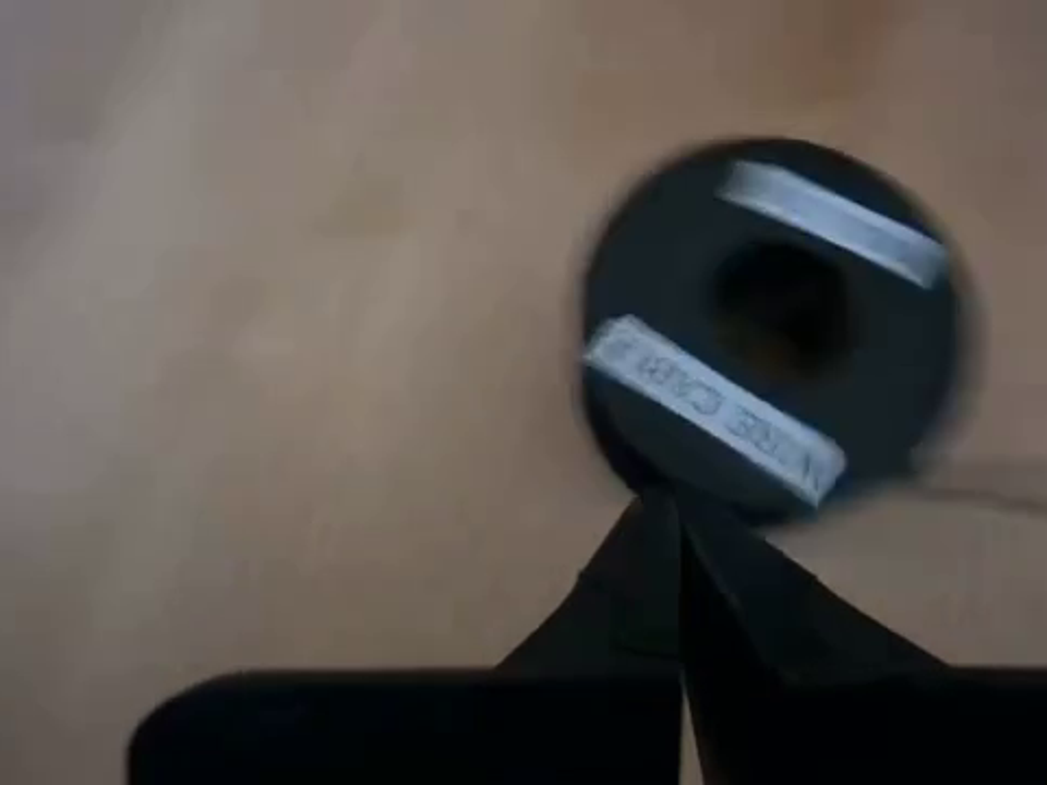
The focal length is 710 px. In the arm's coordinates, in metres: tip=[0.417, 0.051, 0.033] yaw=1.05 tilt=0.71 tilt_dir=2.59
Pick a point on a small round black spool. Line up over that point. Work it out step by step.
Small round black spool: at (819, 328)
Going straight down, the gripper lands at: (661, 553)
Offset right in the picture ≈ 0.027 m
Offset up in the picture ≈ 0.036 m
Picture right, in the arm's axes = (cos(yaw), sin(yaw)) = (cos(1.05), sin(1.05)) = (0.498, 0.867)
Picture up, in the arm's axes = (-sin(yaw), cos(yaw)) = (-0.867, 0.498)
Move = offset right × picture right + offset up × picture up = 0.027 × (0.498, 0.867) + 0.036 × (-0.867, 0.498) = (-0.018, 0.041) m
Target = tip + move = (0.417, 0.051) + (-0.018, 0.041) = (0.399, 0.092) m
Distance to move = √((-0.018)² + 0.041²) = 0.045 m
Lined up to begin with (within 0.02 m)? 0.045 ≥ 0.02, so no
